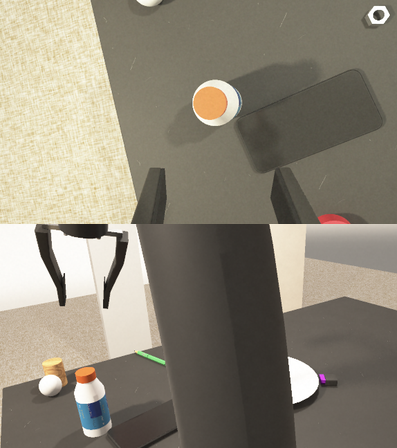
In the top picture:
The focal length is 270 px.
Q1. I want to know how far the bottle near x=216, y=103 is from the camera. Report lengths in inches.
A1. About 9.6in from the camera.

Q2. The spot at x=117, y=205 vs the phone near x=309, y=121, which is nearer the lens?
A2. I'd say the phone near x=309, y=121.

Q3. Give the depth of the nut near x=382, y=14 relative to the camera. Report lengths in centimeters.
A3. Estimated at 30.7cm.

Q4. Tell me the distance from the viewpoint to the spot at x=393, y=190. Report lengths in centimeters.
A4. It's 31.7cm away.

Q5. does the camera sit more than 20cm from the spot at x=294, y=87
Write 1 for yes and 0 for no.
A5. 1

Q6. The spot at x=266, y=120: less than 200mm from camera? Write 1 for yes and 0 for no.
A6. 0

